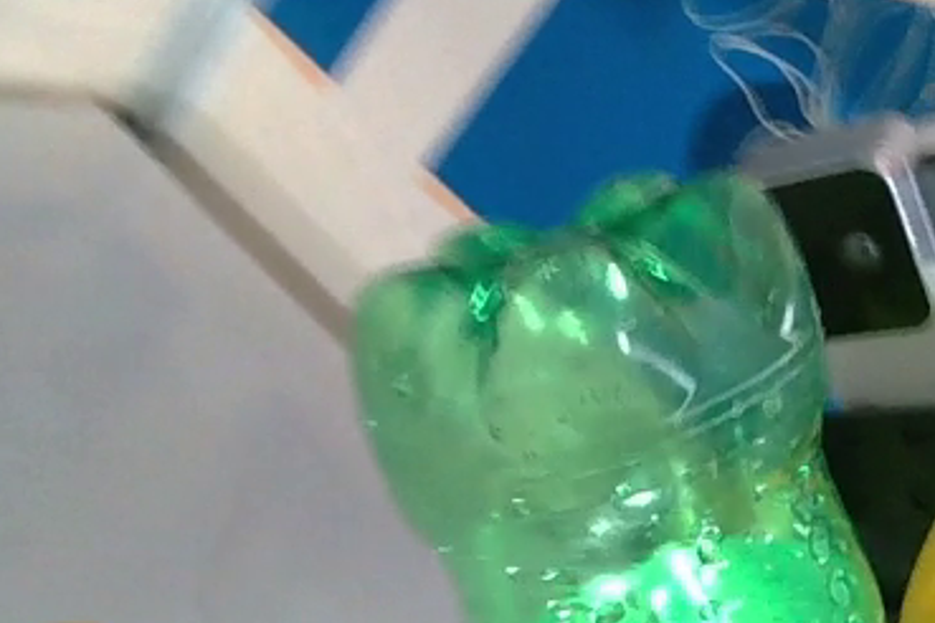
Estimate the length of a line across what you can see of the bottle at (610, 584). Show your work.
Physical span ≈ 5.4 cm
Edges: (464, 618), (851, 530)
Span in pixels = sqrt((851 - 464)^2 + (618 - 530)^2) = 397 px
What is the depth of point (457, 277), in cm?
12.5
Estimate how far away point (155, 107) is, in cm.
86.7
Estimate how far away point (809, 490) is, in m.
0.132
